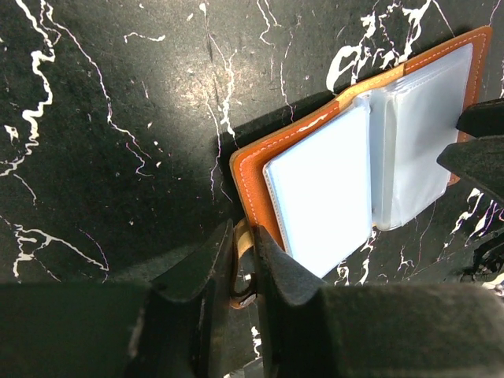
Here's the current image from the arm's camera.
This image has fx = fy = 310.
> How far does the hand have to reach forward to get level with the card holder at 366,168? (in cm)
3.2 centimetres.
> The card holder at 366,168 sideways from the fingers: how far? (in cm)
6.5 centimetres right.
